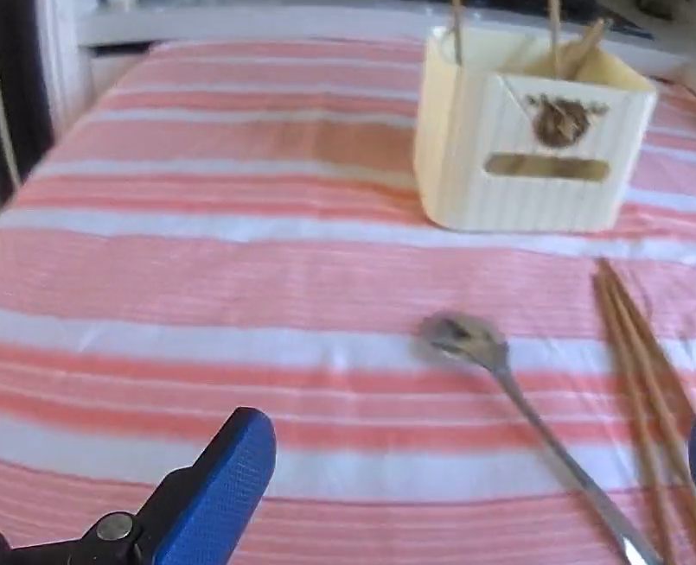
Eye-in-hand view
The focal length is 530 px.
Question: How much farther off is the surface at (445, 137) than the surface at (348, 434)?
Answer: 9.3 cm

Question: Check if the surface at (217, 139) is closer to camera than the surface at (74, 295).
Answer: No

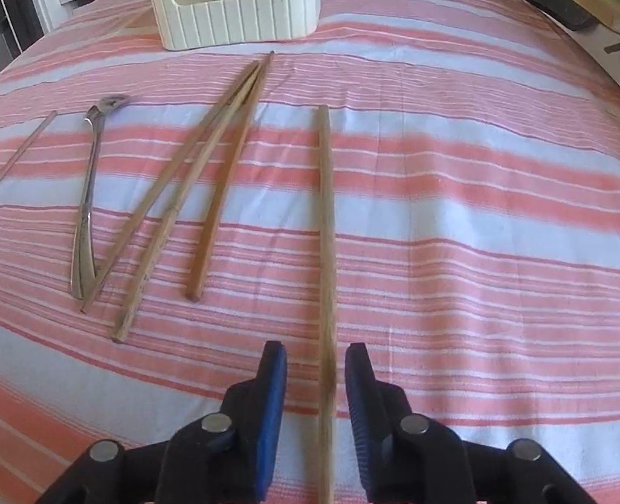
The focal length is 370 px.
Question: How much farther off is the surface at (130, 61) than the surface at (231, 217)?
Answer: 13.0 cm

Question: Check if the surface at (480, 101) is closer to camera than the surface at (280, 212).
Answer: No

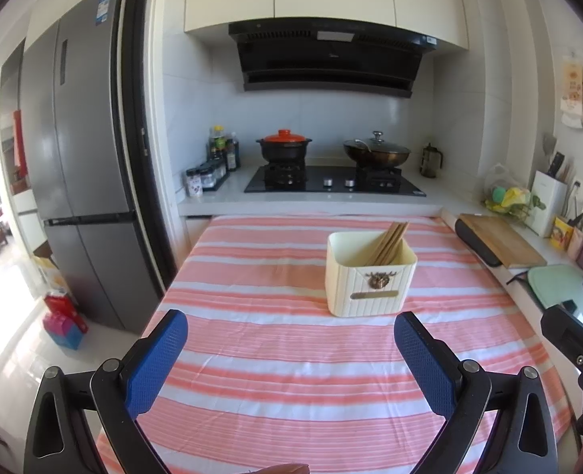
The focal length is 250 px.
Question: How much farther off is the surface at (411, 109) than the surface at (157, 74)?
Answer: 56.2 cm

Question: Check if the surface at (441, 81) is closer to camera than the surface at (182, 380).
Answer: No

